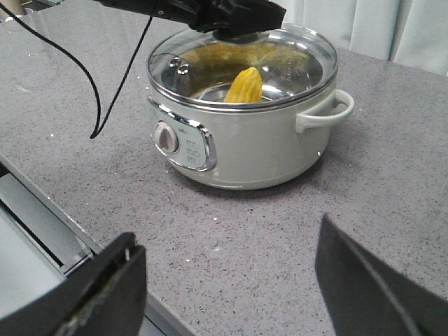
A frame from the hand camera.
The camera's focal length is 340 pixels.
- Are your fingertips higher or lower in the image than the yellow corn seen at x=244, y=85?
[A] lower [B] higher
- A
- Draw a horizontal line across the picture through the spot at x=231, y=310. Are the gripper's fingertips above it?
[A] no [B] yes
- B
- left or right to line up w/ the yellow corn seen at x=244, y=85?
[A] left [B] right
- B
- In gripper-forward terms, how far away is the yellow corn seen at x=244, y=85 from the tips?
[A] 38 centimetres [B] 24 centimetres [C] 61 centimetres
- A
